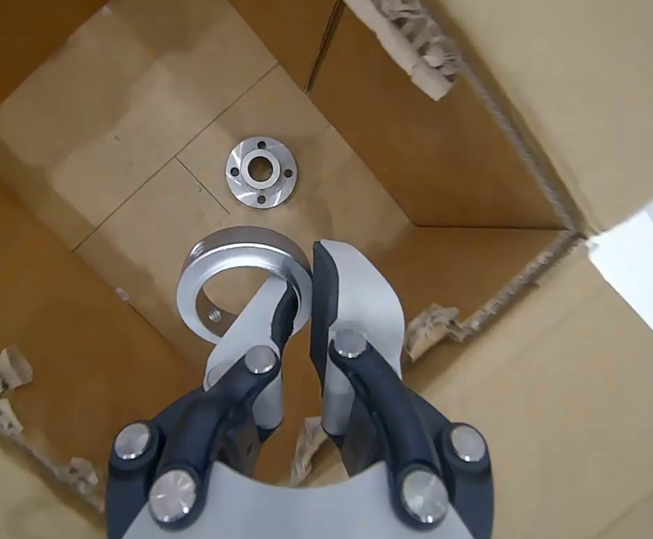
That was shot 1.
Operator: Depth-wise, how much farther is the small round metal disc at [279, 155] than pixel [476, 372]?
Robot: 0.114 m.
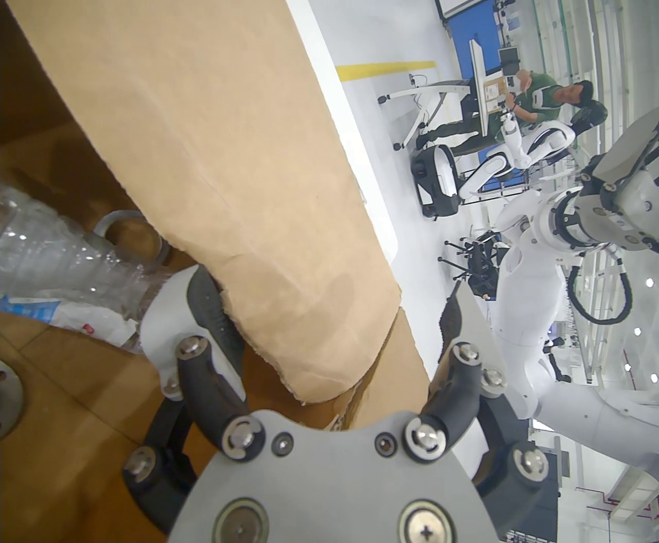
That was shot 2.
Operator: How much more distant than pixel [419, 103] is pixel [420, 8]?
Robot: 0.618 m.
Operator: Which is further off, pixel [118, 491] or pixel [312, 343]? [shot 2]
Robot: Pixel [118, 491].
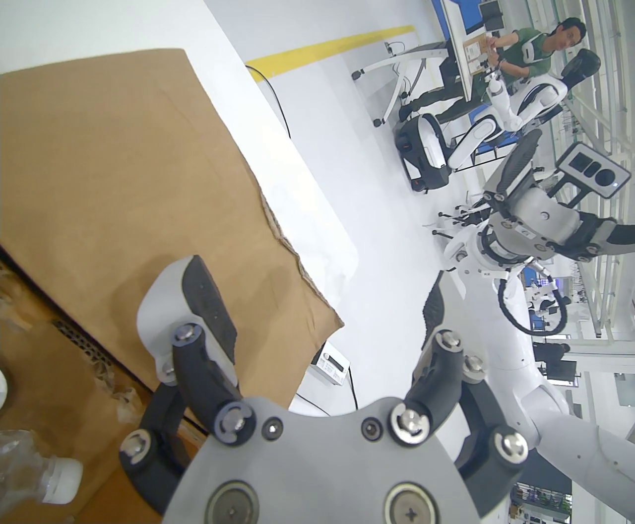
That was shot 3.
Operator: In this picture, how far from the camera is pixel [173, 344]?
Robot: 0.073 m.
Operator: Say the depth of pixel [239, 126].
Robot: 0.329 m.
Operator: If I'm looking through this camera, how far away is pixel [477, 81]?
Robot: 1.646 m.
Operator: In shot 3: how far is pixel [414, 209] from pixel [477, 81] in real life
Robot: 1.086 m.
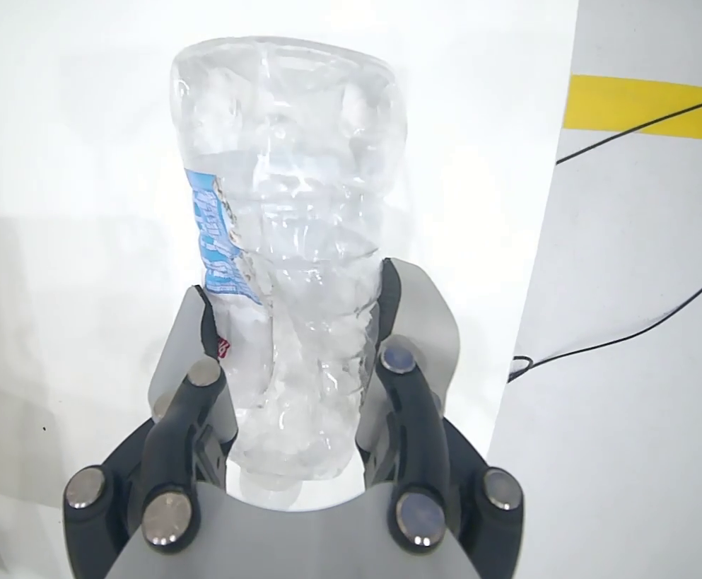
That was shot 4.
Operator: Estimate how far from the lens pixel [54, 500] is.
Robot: 0.233 m.
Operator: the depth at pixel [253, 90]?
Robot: 0.088 m.
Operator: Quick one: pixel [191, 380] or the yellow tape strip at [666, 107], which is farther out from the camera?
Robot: The yellow tape strip at [666, 107].
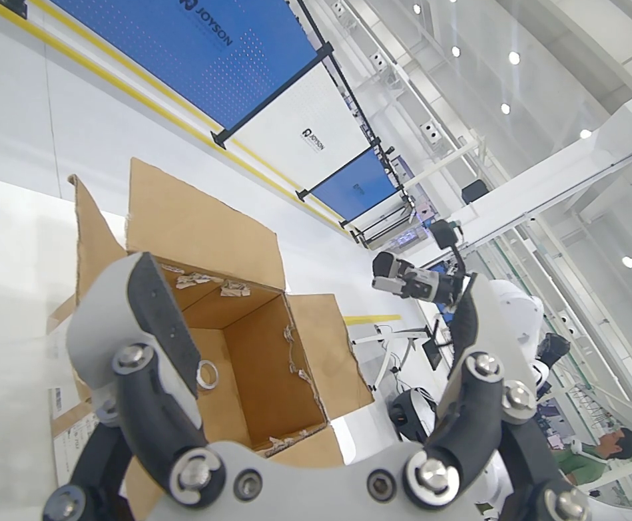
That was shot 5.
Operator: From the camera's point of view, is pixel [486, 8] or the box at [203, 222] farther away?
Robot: Pixel [486, 8].
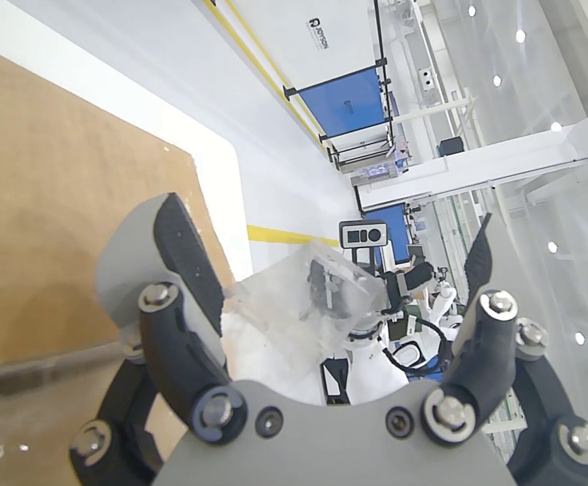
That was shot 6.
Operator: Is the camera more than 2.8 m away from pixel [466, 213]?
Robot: Yes.
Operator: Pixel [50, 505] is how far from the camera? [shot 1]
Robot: 0.125 m.
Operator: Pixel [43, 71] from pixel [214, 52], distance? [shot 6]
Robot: 2.002 m.
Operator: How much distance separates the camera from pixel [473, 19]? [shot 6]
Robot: 5.715 m.
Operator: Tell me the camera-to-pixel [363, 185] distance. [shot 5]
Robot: 4.234 m.
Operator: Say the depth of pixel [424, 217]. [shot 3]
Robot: 2.503 m.
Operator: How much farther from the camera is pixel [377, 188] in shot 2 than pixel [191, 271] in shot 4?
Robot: 0.371 m.
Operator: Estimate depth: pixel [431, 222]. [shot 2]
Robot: 2.762 m.
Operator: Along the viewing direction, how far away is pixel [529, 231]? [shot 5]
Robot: 6.699 m.
